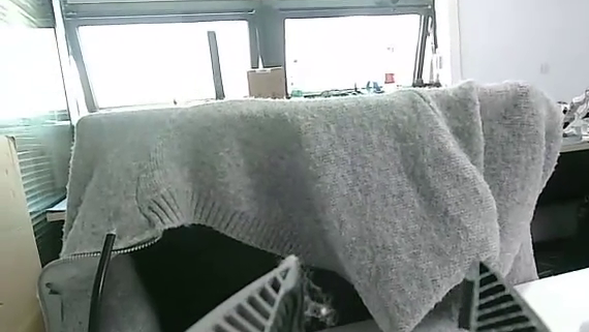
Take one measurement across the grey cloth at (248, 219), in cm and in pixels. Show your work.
Physical size ≈ 44.2 cm
Endpoints: (67, 219), (531, 219)
Size in the image = 531 - 67 = 464 px
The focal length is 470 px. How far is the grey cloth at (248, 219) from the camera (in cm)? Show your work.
Distance from the camera = focal length * physical size / size in the image = 470 * 44.2 / 464 = 44.8 cm
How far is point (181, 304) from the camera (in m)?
0.520
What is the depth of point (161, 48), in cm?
228.7
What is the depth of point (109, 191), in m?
0.398
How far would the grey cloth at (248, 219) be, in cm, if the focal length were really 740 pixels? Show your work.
Distance from the camera = focal length * physical size / size in the image = 740 * 44.2 / 464 = 70.5 cm
